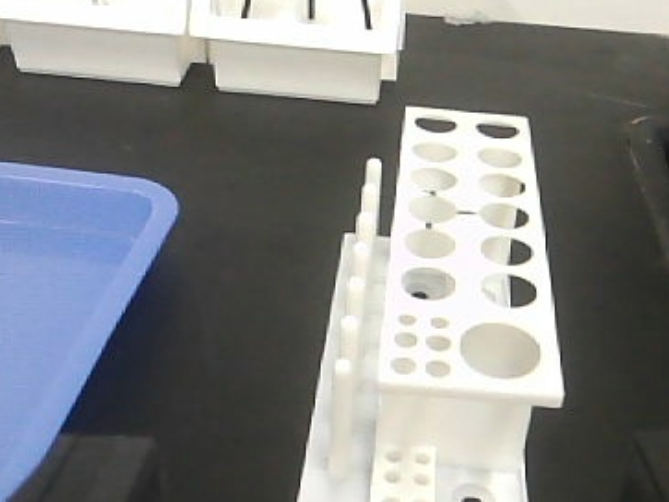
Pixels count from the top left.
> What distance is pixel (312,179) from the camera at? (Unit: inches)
Maybe 24.7 in.
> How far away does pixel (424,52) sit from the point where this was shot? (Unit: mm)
Somewhere near 816 mm.
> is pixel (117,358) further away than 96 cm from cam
Nope.
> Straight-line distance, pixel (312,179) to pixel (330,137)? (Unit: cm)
Best guess: 6.2 cm.
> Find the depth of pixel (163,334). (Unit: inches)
19.3 in, roughly.
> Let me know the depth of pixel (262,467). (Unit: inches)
Looks like 16.5 in.
